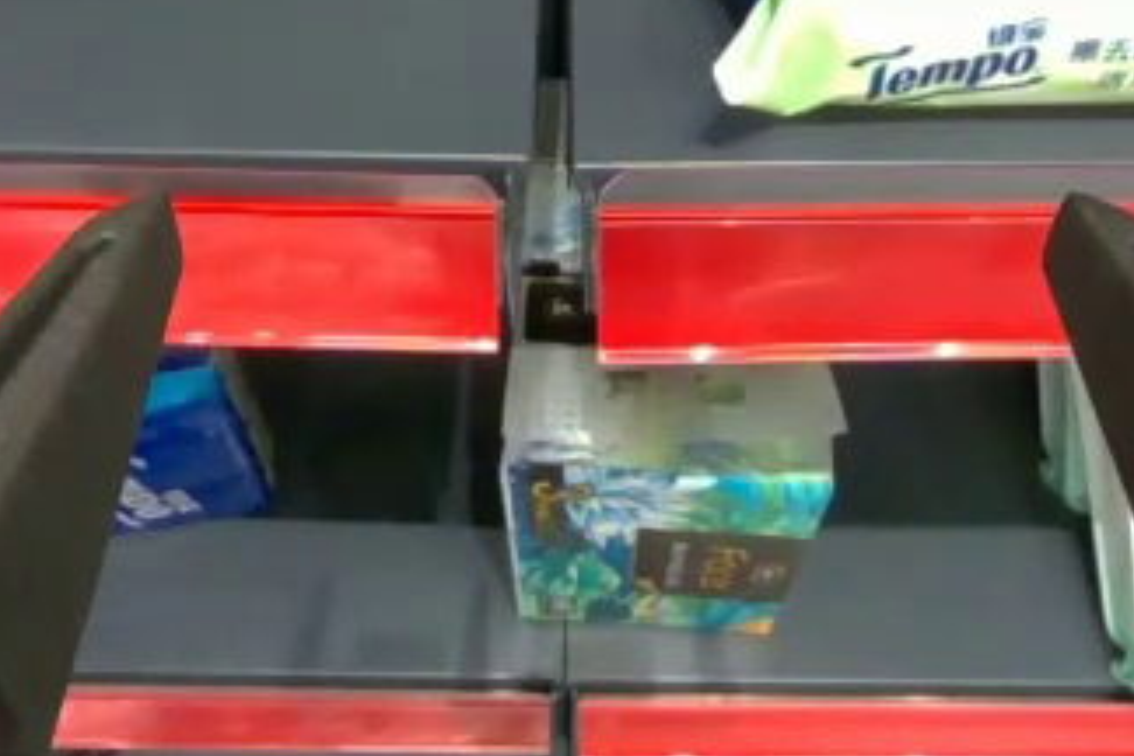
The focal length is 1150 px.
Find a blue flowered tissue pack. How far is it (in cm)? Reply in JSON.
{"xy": [666, 470], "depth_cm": 45.0}
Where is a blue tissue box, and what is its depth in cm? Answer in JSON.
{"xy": [197, 477], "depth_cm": 60.6}
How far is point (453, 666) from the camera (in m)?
0.60
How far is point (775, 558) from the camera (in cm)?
51.4
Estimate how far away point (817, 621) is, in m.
0.60
